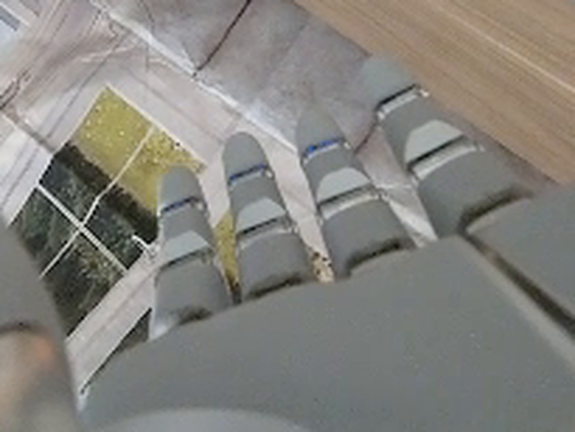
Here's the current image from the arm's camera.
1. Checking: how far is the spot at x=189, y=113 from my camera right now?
Looks like 0.624 m.
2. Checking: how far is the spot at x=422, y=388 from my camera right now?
Looks like 0.064 m.
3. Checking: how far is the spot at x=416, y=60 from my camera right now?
Looks like 0.536 m.
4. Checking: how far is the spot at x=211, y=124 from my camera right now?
Looks like 0.616 m.
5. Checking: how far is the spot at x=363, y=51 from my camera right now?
Looks like 0.604 m.
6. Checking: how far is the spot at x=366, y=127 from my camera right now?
Looks like 0.585 m.
